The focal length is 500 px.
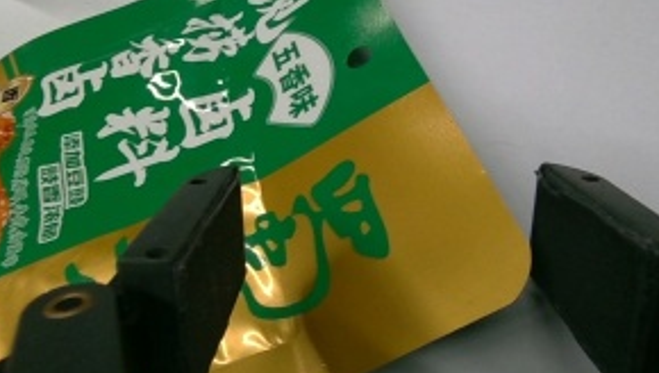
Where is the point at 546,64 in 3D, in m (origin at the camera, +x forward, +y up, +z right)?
(0.139, 0.035, 0.063)

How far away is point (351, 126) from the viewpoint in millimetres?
128

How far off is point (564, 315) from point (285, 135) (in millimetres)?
82

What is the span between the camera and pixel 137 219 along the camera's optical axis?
138 mm

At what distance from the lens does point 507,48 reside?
0.146 meters

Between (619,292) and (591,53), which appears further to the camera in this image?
(591,53)

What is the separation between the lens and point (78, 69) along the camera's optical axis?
17.5cm

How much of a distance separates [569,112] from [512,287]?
2.38 inches

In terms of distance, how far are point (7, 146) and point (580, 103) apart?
0.579 feet

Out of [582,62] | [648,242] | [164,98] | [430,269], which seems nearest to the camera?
[648,242]

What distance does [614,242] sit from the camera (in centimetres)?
7.0

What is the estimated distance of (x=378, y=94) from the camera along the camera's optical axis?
0.424 feet

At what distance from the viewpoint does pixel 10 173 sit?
6.13 inches

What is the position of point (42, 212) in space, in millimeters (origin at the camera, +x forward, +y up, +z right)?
(146, -7, -84)

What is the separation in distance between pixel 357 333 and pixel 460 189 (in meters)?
0.038

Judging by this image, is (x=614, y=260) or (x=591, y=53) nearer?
(x=614, y=260)

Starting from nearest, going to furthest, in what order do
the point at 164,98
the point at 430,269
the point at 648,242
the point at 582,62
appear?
the point at 648,242 → the point at 430,269 → the point at 582,62 → the point at 164,98

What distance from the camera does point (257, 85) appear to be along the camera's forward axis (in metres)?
0.152

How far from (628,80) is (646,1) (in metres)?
0.033

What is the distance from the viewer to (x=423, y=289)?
10.1cm

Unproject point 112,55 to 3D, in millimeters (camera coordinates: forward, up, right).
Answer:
(175, 47, -77)

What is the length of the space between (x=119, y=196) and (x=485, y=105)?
0.352 ft

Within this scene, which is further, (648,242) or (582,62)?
(582,62)
